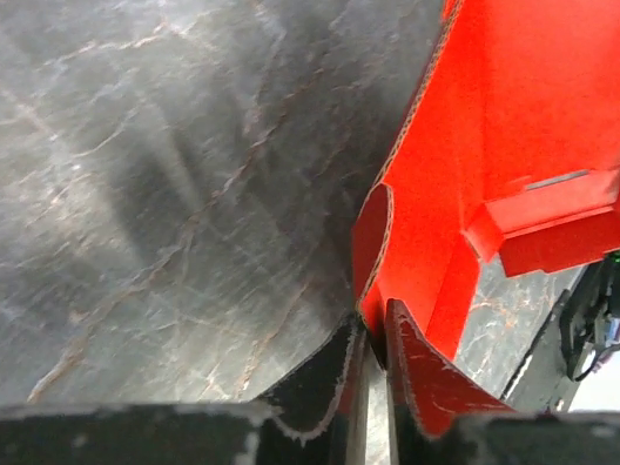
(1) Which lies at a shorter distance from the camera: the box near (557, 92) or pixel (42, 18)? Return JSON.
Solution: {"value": "pixel (42, 18)"}
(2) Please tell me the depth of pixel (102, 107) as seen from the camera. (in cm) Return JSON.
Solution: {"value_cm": 12.8}
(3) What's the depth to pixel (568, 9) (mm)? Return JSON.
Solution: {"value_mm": 173}
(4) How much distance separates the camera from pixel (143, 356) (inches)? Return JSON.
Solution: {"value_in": 5.6}
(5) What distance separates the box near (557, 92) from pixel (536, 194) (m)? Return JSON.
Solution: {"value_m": 0.054}
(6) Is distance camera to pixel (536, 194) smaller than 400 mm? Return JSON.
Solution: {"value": true}
